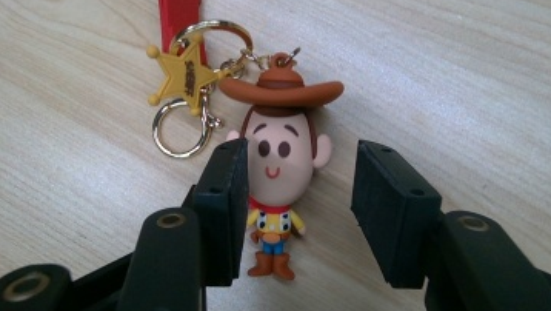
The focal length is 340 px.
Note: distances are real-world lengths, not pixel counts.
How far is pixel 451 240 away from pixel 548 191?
0.084m

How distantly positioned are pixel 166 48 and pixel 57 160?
67mm

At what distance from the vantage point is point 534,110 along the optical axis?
0.123 m

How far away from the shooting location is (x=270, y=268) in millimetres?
116

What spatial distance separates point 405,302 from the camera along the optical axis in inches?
4.65

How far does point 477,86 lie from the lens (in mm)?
126

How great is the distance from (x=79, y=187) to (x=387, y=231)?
11.8cm

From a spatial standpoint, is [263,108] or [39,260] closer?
[263,108]

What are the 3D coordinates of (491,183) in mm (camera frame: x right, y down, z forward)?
(79, 10, 121)

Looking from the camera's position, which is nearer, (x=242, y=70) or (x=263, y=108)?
(x=263, y=108)

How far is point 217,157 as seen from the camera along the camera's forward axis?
0.085 metres

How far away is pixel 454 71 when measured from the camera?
0.127 m

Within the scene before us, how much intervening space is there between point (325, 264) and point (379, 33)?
0.091 metres

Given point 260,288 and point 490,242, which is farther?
point 260,288

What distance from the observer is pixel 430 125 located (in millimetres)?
125

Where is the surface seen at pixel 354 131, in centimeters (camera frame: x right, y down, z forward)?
(3.0, -0.9, 12.7)

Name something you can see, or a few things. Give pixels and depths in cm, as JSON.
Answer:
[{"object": "red strap", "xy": [179, 0], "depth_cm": 12.4}, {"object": "yellow star charm", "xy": [180, 79], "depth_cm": 11.7}, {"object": "cowboy-figure keychain", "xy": [280, 171], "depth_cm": 9.2}]

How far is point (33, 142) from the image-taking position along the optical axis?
0.450 ft
